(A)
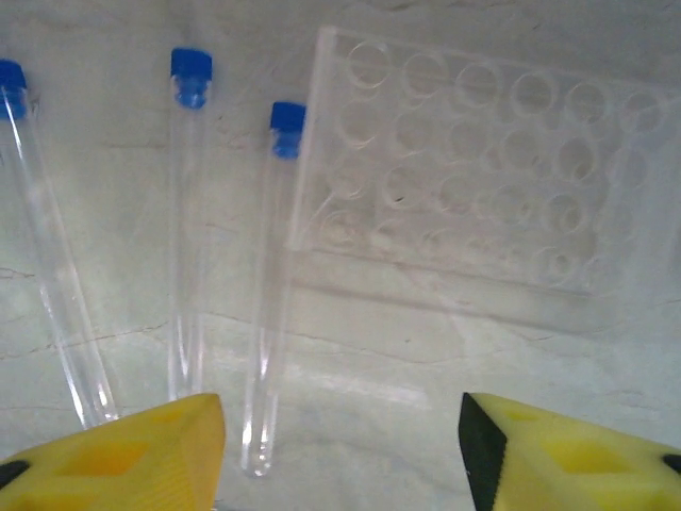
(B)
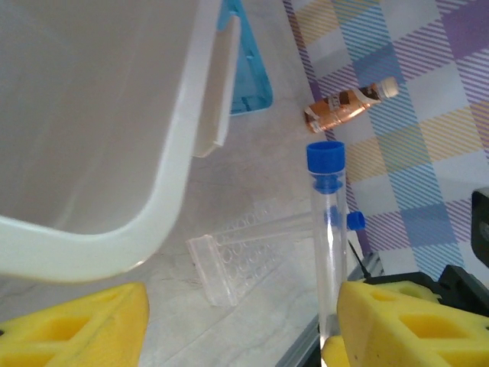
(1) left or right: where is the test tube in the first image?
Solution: left
